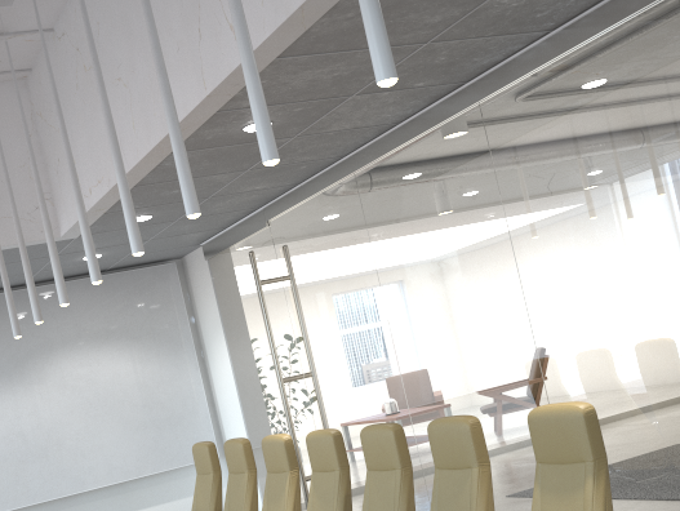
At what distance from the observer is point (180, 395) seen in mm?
13829

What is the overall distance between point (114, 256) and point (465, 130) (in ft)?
18.5

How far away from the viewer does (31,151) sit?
821cm

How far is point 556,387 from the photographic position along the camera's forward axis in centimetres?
783

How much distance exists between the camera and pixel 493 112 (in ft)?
26.2

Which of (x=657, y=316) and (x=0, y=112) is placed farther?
(x=0, y=112)

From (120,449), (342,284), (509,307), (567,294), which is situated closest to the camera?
(567,294)

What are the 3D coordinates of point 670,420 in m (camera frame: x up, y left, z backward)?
(-0.99, -1.99, -6.89)

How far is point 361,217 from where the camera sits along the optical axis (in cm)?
991

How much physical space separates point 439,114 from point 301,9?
3.08 meters

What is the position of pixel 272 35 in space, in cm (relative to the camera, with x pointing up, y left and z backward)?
(111, 34, -590)

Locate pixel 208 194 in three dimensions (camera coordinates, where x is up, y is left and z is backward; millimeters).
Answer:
(539, 1168, -10177)

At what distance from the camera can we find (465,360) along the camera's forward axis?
28.9 feet

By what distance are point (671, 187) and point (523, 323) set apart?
5.90 feet

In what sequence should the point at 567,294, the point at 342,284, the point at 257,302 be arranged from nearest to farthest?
the point at 567,294 < the point at 342,284 < the point at 257,302

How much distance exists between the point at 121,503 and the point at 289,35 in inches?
350

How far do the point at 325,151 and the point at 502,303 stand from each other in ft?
7.03

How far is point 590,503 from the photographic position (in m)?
4.81

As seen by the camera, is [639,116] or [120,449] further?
[120,449]

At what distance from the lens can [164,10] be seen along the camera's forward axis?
7159 millimetres

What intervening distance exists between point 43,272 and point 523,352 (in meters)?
6.56

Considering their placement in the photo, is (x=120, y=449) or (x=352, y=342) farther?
(x=120, y=449)

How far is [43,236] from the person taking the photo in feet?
34.4
